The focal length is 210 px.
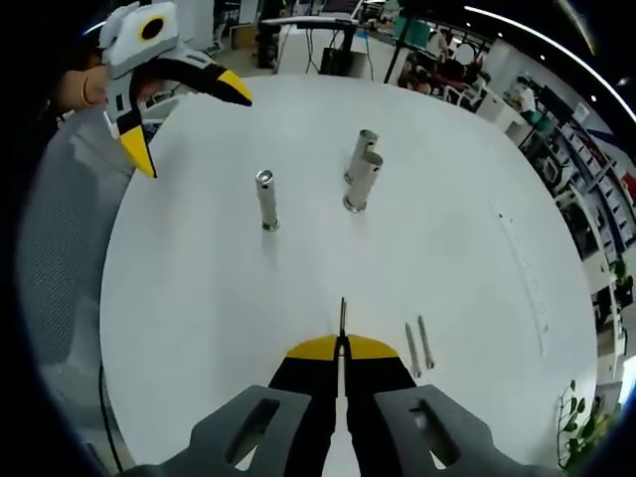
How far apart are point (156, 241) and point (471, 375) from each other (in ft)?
1.167

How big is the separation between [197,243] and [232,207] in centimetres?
5.2

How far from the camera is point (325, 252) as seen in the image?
192 millimetres

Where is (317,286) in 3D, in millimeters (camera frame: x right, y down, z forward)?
(-11, 37, 175)

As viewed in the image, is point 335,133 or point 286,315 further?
point 335,133

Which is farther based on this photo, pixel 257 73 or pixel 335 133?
pixel 257 73

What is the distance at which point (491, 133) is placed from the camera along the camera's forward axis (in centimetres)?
51.8

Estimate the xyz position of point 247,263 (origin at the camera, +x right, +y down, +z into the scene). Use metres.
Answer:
(-0.072, 0.018, 0.174)

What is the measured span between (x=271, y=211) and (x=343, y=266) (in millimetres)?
79

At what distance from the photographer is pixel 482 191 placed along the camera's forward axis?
0.299 meters

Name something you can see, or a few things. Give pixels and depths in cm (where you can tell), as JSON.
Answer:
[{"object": "lone upright pin", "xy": [266, 199], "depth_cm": 15.6}, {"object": "cotter pin", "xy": [343, 316]}, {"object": "bench", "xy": [200, 329], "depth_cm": 13.9}]

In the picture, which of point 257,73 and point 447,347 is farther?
point 257,73

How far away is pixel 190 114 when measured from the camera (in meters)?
0.275

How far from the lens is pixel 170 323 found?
13.4cm

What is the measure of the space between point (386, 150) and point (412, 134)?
0.104 metres

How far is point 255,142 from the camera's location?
0.250 meters

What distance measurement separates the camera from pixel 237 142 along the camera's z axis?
0.806ft

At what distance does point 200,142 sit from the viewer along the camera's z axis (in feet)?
0.783
